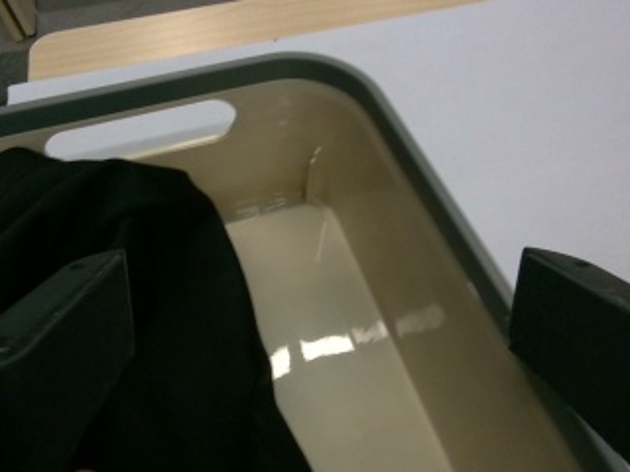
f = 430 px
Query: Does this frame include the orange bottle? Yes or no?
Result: No.
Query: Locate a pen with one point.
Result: I don't see any pen in this image.
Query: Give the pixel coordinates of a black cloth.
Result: (x=178, y=280)
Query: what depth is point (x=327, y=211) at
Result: 25.1 cm.
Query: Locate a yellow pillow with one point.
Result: I don't see the yellow pillow anywhere in the frame.
